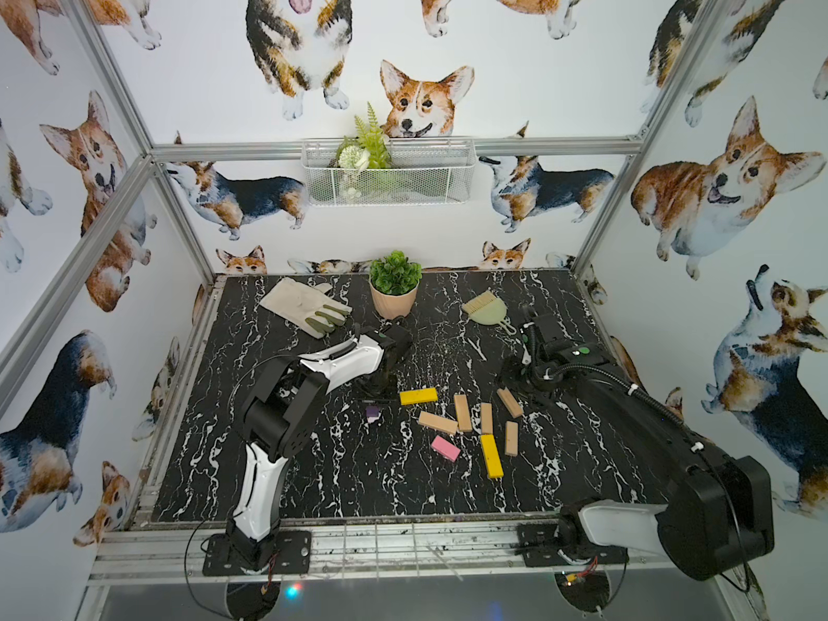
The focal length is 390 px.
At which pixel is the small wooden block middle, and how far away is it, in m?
(486, 409), 0.935 m
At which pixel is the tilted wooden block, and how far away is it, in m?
(449, 425), 0.913 m
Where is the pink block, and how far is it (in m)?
(443, 447), 0.876 m
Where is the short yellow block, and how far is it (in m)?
(414, 396), 0.957 m
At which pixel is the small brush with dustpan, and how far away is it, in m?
(487, 308), 1.142 m
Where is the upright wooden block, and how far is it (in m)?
(463, 416), 0.923 m
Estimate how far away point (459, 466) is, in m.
0.861
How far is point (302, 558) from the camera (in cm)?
74.5
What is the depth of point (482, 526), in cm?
79.4
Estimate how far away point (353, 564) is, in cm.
74.1
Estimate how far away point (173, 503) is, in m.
0.816
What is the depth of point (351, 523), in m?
0.805
